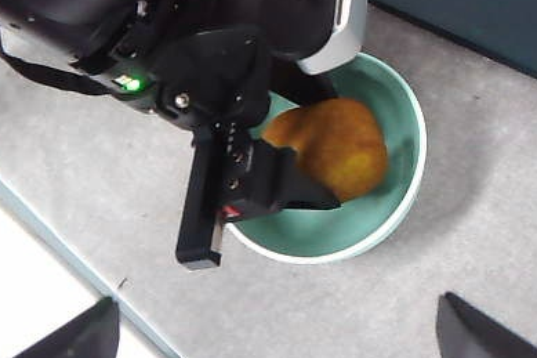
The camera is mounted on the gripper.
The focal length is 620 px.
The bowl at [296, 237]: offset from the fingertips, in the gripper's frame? right by 0.4 inches / down by 3.6 inches / forward by 8.1 inches
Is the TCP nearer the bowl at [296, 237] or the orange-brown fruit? the orange-brown fruit
